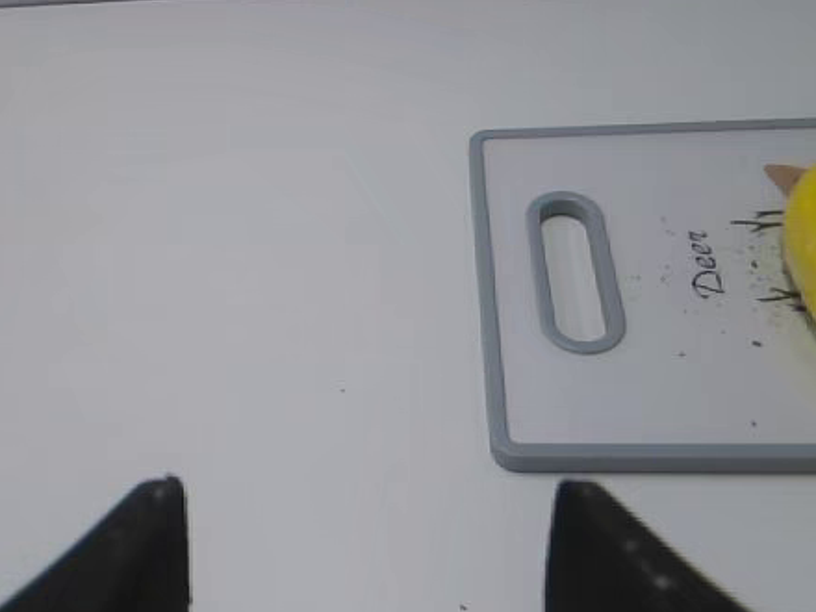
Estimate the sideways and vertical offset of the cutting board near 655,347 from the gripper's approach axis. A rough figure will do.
Right 5 in, down 4 in.
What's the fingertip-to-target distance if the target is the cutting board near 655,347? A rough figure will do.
13 in.
